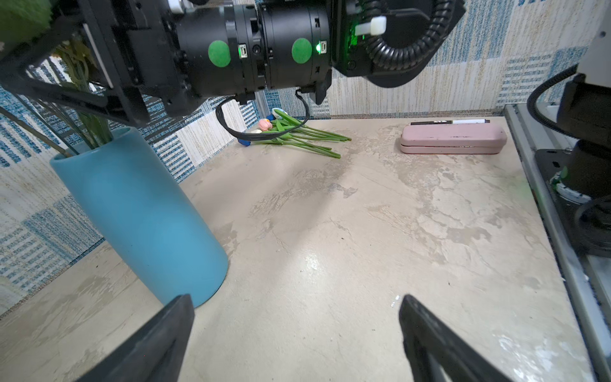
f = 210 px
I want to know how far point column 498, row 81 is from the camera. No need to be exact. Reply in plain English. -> From where the picture was taken, point column 498, row 81 is about 491 millimetres away.
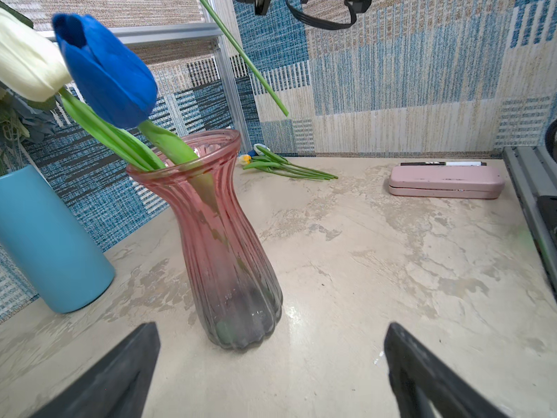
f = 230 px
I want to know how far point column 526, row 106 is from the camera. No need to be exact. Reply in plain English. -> From where the picture was taken, point column 526, row 106 is about 486 millimetres away.
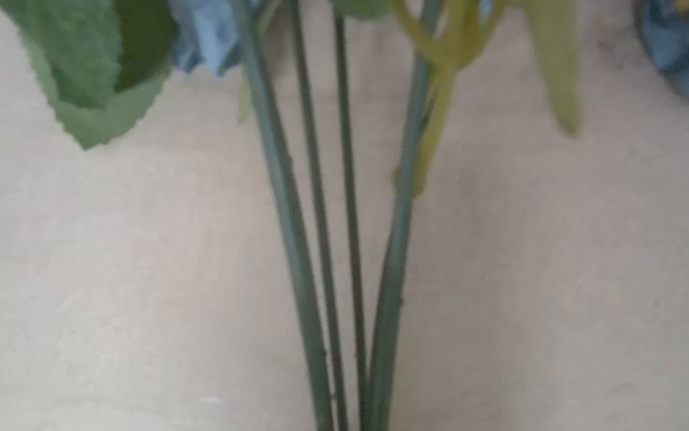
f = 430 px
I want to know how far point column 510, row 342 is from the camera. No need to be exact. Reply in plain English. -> From where the picture was taken, point column 510, row 342 is about 92 millimetres away.
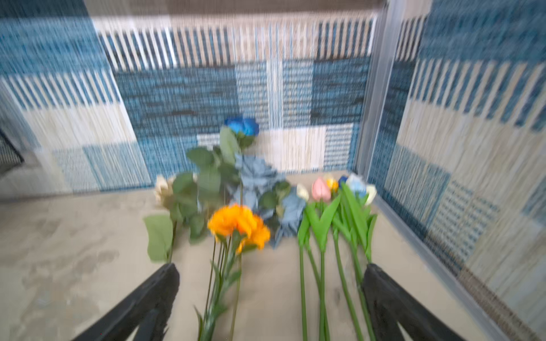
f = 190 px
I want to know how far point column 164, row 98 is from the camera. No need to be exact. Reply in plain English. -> From where the picture was taken, point column 164, row 98 is about 430 millimetres away.
